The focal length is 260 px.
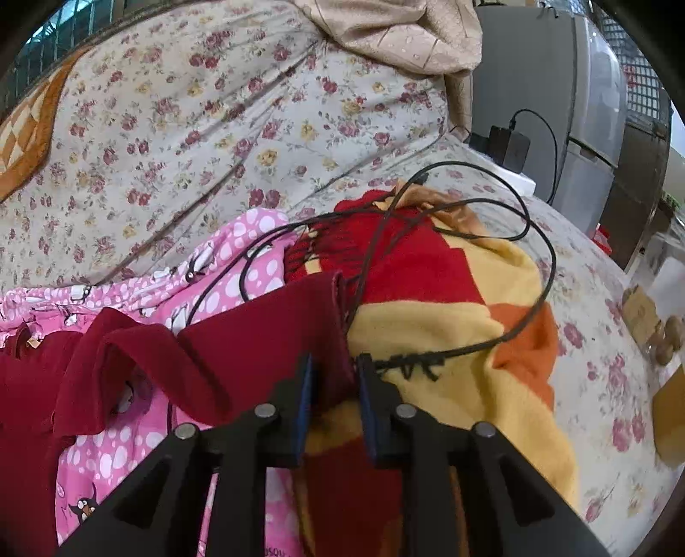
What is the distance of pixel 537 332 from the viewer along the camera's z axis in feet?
0.408

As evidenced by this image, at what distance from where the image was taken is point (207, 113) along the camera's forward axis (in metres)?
0.289

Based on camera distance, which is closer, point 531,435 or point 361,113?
point 531,435

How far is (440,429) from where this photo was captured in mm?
66

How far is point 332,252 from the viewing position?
0.216m

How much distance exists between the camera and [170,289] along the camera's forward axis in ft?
0.942

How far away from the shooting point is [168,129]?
283 mm

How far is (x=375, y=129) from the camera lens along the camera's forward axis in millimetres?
336

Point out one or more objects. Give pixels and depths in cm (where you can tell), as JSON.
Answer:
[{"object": "charger", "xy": [509, 145], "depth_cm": 28.5}, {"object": "black cable", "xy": [553, 260]}]

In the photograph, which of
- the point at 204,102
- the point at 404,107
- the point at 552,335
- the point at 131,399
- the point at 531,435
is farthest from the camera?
the point at 404,107

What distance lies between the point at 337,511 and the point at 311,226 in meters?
0.238

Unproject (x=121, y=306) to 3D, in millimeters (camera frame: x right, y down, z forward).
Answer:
(-303, 20, 291)

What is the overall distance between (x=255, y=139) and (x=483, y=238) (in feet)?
0.987

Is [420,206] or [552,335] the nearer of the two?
[552,335]

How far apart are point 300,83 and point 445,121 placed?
261 mm

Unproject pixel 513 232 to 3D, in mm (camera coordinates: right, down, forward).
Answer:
(178, -59, 207)

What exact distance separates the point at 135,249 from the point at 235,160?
18.5cm

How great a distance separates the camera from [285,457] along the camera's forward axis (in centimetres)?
6.4
